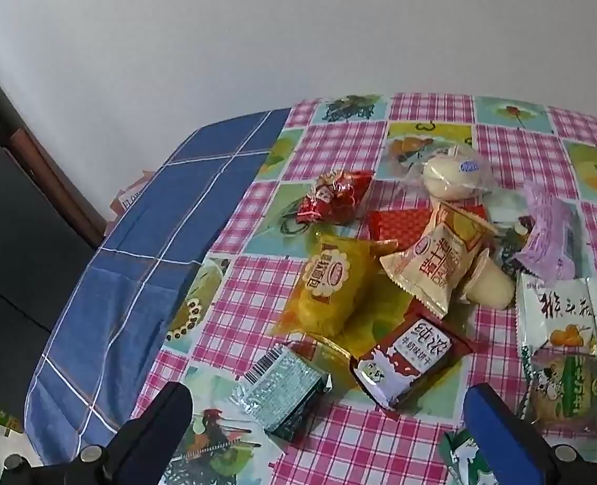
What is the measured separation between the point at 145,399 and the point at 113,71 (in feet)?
2.55

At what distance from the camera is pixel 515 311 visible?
210mm

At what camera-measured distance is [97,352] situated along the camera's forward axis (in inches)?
13.29

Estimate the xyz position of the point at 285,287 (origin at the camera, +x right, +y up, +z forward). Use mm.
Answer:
(-12, -42, 303)

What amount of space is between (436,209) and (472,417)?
19.8 cm

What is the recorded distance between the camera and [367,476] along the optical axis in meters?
0.17

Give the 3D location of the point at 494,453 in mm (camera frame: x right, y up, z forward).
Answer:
(58, -61, 67)

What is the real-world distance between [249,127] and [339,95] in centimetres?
18.2

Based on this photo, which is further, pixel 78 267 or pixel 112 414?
pixel 78 267

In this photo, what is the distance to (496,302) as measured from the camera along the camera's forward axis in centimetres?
20.5

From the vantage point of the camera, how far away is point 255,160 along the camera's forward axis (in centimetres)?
48.8

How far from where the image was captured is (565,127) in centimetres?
31.6

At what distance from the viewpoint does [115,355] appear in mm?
324

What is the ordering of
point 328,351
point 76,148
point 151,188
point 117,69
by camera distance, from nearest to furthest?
point 328,351 → point 151,188 → point 117,69 → point 76,148

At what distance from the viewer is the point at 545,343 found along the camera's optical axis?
0.17 metres

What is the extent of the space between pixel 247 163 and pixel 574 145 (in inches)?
18.84

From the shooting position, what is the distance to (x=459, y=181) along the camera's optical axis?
0.868ft

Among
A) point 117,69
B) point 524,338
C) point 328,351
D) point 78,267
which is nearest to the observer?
point 524,338

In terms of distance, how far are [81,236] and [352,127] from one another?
1.37 metres

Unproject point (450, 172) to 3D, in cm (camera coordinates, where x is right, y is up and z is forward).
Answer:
(14.0, 6.9, 27.3)

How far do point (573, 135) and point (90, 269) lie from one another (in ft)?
2.55

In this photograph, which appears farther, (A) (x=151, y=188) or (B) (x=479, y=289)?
(A) (x=151, y=188)

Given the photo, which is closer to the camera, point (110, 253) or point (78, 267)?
point (110, 253)
